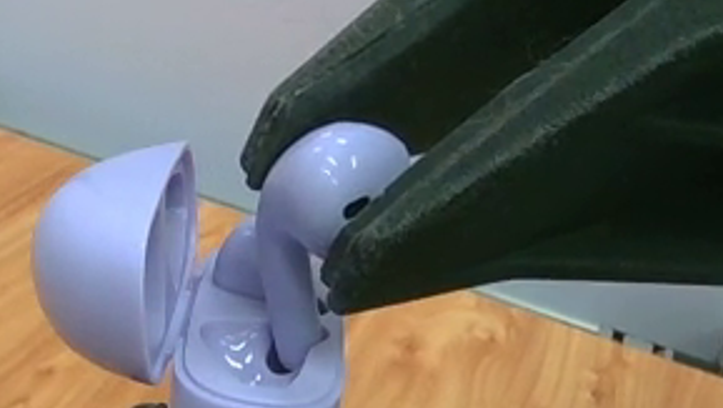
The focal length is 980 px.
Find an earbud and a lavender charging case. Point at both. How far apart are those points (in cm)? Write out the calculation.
Earbud: at (338, 168), depth ≈ 10.3 cm
Lavender charging case: at (126, 296), depth ≈ 10.6 cm
Offset across the image ≈ 2.6 cm
Depth offset = 10.6 − 10.3 = 0.3 cm
Distance = √(offset across the image² + depth offset²) = √(2.6² + 0.3²) = 2.6 cm
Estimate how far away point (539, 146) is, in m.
0.099
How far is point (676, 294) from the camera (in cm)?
74.2
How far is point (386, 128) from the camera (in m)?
0.116
